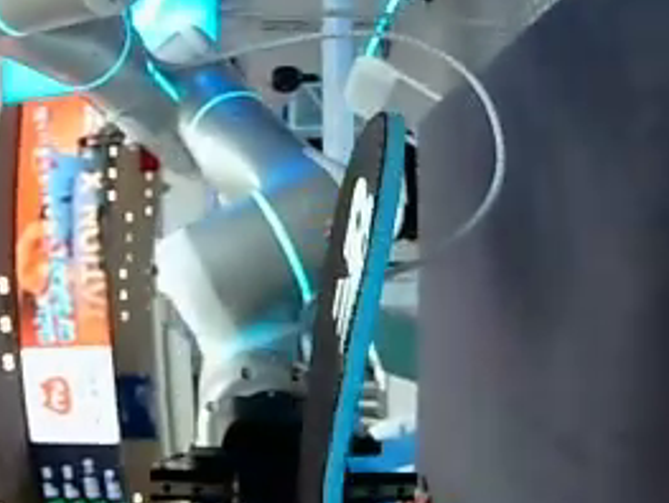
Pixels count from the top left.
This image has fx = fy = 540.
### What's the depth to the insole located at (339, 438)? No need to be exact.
13 centimetres.

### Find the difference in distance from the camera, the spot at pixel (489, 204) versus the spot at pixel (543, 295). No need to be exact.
14 centimetres.

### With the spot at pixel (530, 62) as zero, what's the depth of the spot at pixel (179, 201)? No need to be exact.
631 centimetres.

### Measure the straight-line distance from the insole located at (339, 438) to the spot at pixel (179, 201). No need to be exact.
706 centimetres.

